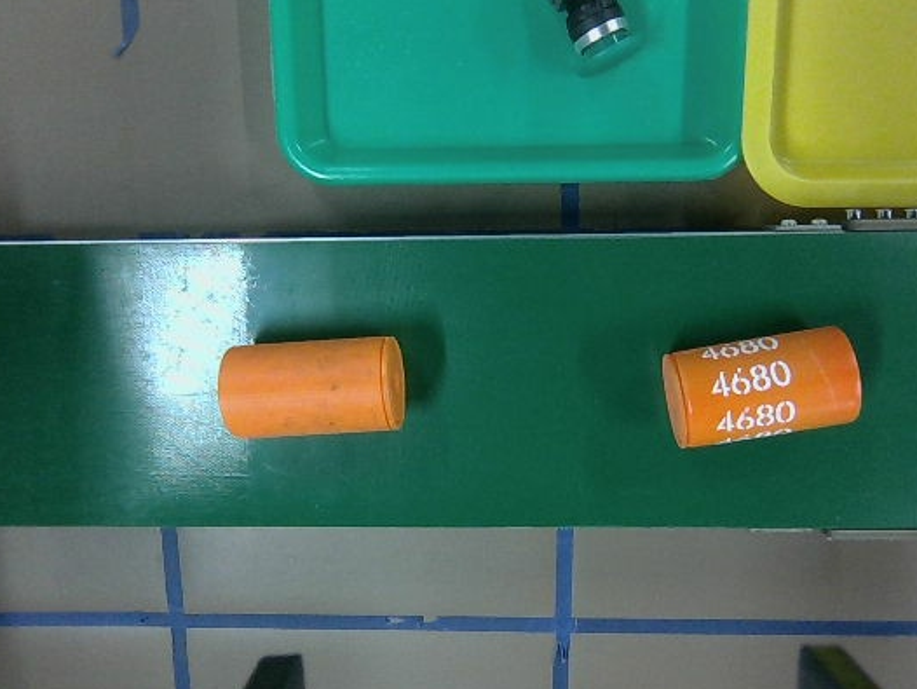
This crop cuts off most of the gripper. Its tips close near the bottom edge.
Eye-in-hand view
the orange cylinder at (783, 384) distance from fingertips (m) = 0.26
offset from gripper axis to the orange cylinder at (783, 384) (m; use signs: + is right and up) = (0.13, 0.03)
